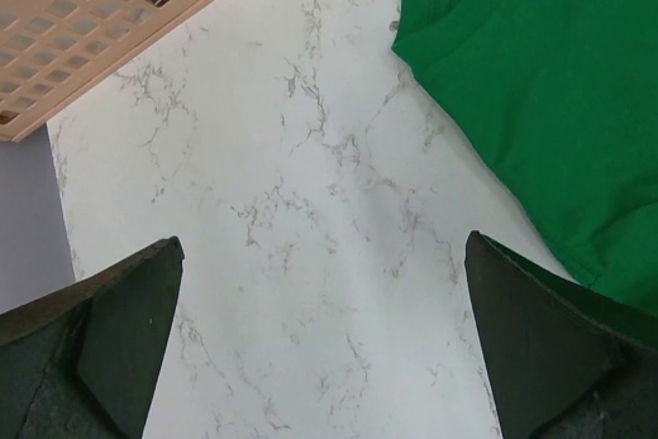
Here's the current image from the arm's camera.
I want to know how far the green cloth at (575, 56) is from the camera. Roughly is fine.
235 mm

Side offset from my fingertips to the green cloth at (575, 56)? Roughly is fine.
right: 120 mm

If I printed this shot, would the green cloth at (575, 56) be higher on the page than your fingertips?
yes

